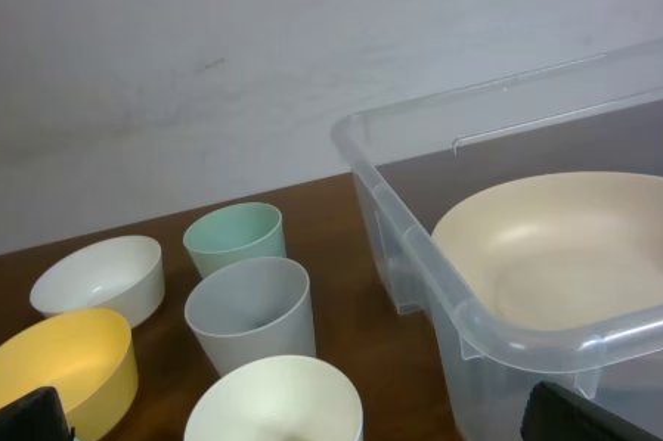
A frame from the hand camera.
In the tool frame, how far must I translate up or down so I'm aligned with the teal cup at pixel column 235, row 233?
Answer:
down by 9.8 cm
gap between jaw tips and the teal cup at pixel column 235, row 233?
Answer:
31.1 cm
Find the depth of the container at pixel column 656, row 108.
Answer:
39.3 cm
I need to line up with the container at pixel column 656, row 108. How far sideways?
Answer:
right by 29.4 cm
